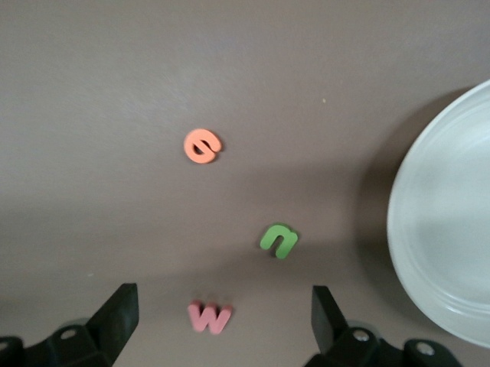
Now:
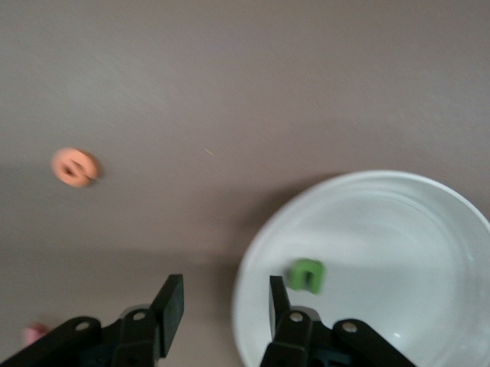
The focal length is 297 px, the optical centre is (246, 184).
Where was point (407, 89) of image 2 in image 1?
out of view
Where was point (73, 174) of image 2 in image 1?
[202, 152]
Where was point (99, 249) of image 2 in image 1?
[236, 217]
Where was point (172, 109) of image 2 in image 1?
[279, 68]
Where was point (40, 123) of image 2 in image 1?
[163, 113]
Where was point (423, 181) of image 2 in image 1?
out of view
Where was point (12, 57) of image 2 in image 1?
[129, 60]
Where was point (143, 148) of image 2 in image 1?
[259, 113]
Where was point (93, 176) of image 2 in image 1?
[218, 150]
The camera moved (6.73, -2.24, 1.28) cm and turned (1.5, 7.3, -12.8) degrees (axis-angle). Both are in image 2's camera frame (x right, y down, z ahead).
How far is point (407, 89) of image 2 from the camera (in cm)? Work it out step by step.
In image 1: out of view, so can't triangulate
Depth ≈ 21.3 cm
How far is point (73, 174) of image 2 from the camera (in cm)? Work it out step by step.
In image 1: (202, 152)
Lens distortion: small
Corrected for the turn = (202, 152) rotated by (-1.5, -7.3, 12.8) degrees = (170, 146)
Disparity in x = 170 - 73 = 97 px
Pixels from centre = 170 - 246 = -76 px
Depth = (focal length × move right - pixels from centre × move ahead) / disparity = (297 × 6.73 - (-76) × 1.28) / 97 = (1998.81 - (-97.28)) / 97 = 2096.09 / 97 = 21.6 cm
